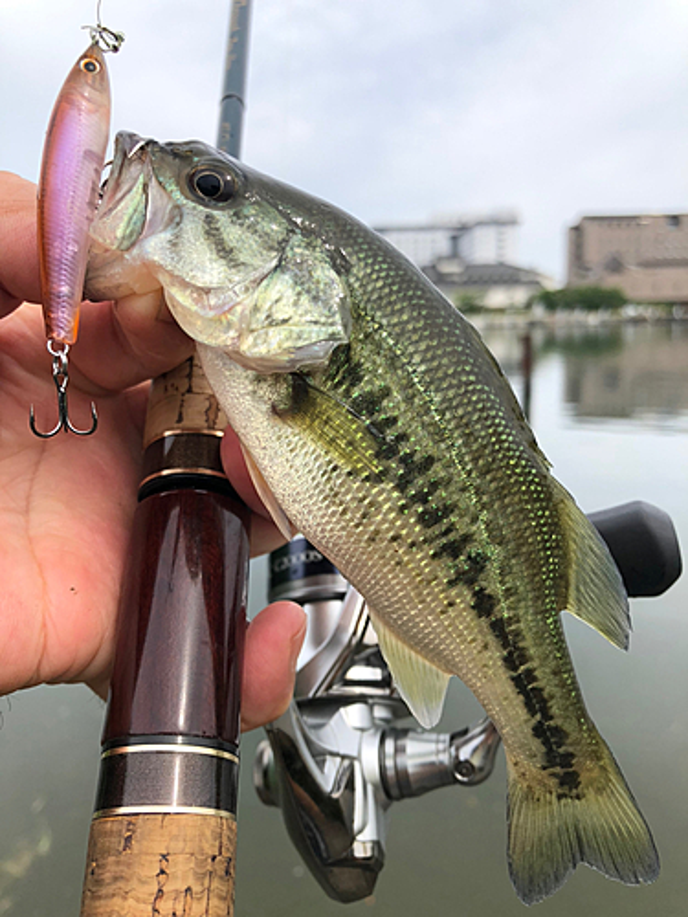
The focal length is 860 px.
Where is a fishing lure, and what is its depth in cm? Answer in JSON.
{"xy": [70, 204], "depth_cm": 14.0}
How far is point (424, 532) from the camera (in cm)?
15.9
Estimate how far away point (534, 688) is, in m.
0.17
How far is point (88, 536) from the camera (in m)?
0.18
